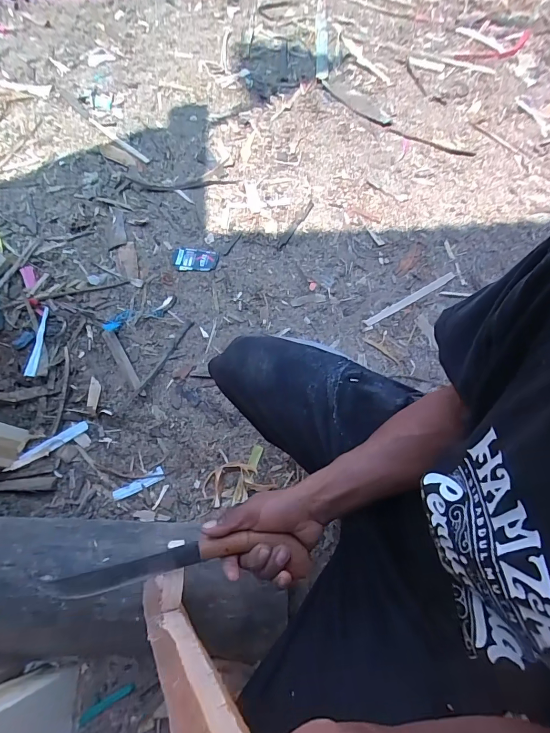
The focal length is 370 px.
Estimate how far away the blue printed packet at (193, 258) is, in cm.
96.8
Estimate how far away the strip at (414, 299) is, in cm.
92.8
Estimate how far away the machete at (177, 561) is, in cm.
39.1
